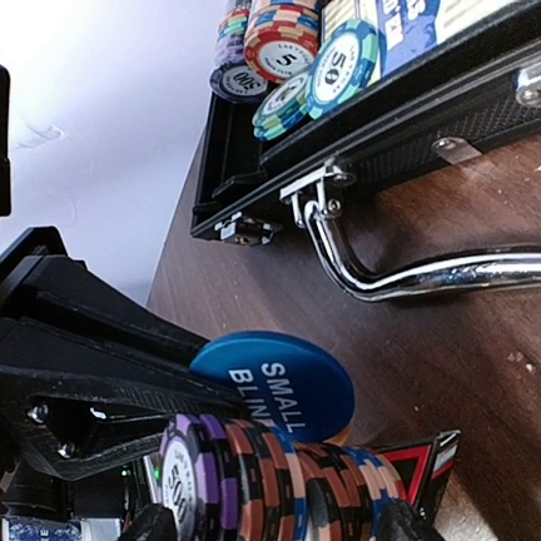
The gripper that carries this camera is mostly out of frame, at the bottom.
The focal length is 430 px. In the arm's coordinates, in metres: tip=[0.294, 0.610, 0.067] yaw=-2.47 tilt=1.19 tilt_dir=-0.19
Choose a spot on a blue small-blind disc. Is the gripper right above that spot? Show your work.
Blue small-blind disc: at (272, 376)
Going straight down, the gripper lands at: (278, 525)
Error right in the picture ≈ -0.004 m
Error up in the picture ≈ 0.038 m
Picture right, in the arm's axes = (cos(yaw), sin(yaw)) = (cos(-2.47), sin(-2.47)) = (-0.783, -0.622)
Picture up, in the arm's axes = (-sin(yaw), cos(yaw)) = (0.622, -0.783)
Move = error right * picture right + error up * picture up = -0.004 * (-0.783, -0.622) + 0.038 * (0.622, -0.783) = (0.027, -0.027) m
New position = tip + move = (0.294, 0.610) + (0.027, -0.027) = (0.321, 0.583) m
Length of the move = sqrt(0.027^2 + (-0.027)^2) = 0.038 m
Lined up (within 0.02 m)? 0.038 >= 0.02, so no
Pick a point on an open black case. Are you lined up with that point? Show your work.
Open black case: at (453, 113)
Going straight down, the gripper lands at: (278, 525)
Error right in the picture ≈ 0.054 m
Error up in the picture ≈ 0.091 m
Picture right, in the arm's axes = (cos(yaw), sin(yaw)) = (cos(-2.47), sin(-2.47)) = (-0.783, -0.622)
Picture up, in the arm's axes = (-sin(yaw), cos(yaw)) = (0.622, -0.783)
Move = error right * picture right + error up * picture up = 0.054 * (-0.783, -0.622) + 0.091 * (0.622, -0.783) = (0.014, -0.105) m
New position = tip + move = (0.294, 0.610) + (0.014, -0.105) = (0.308, 0.505) m
Length of the move = sqrt(0.014^2 + (-0.105)^2) = 0.106 m
Lined up (within 0.02 m)? 0.106 >= 0.02, so no
